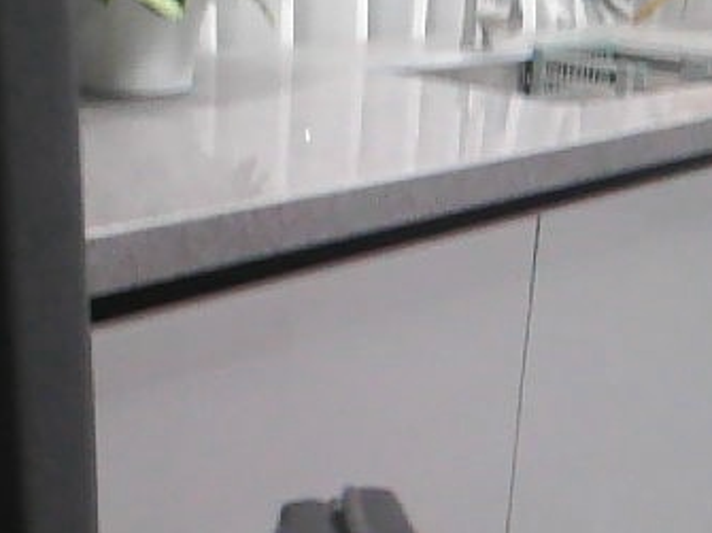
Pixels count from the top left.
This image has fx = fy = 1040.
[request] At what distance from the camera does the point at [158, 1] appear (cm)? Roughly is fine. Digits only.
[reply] 94
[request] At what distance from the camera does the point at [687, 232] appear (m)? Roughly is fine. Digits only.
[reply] 1.20
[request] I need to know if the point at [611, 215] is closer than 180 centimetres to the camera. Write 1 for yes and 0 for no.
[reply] 1
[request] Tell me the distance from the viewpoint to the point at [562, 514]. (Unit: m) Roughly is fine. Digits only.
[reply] 1.16
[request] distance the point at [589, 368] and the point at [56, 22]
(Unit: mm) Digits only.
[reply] 1042
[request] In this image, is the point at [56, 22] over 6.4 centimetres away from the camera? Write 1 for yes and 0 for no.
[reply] 1
